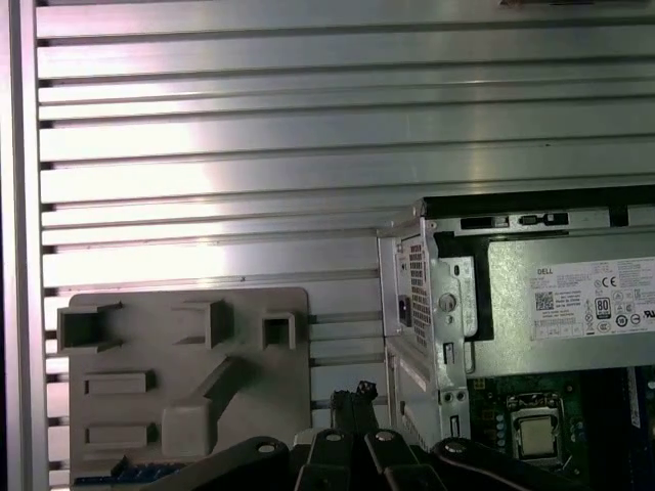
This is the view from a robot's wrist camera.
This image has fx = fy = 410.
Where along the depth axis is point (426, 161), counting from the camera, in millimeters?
390 mm
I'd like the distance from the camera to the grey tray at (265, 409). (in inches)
14.6 in
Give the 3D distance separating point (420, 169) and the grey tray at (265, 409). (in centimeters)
26.8 cm
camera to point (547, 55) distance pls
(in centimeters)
39.7 cm
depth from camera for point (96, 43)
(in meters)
0.388 m
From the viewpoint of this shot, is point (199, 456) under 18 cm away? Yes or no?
No
